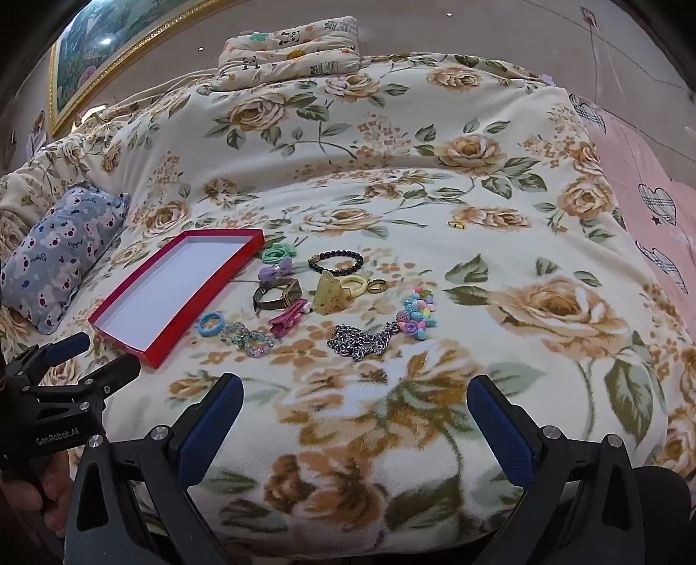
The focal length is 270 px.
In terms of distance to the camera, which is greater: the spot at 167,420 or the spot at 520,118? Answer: the spot at 520,118
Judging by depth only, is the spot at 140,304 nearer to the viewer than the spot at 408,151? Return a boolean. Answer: true
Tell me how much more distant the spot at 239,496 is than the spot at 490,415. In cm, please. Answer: 5.4 centimeters
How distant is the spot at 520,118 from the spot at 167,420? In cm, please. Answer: 90.3 centimeters
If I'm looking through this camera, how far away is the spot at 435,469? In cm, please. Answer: 14.3 centimeters
